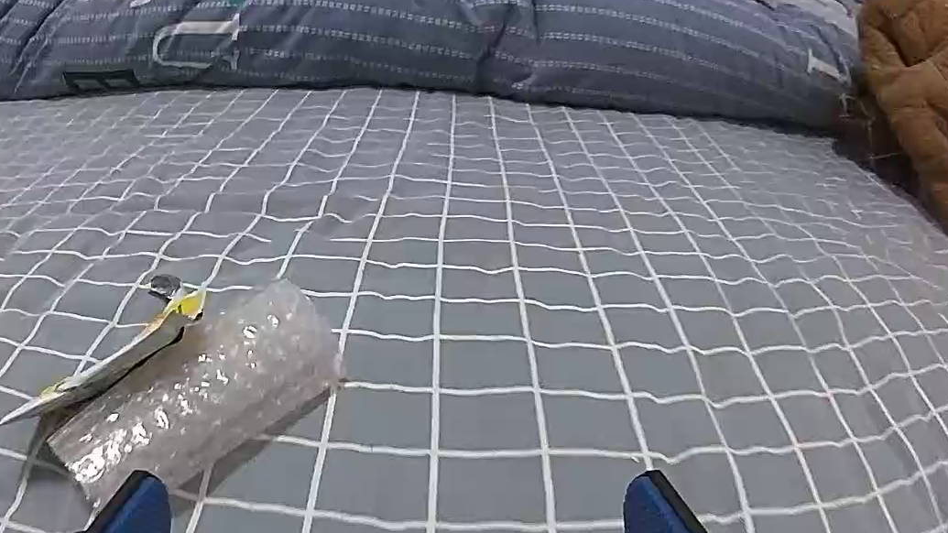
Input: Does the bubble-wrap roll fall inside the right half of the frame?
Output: no
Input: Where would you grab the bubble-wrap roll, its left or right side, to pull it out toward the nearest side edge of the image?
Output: left
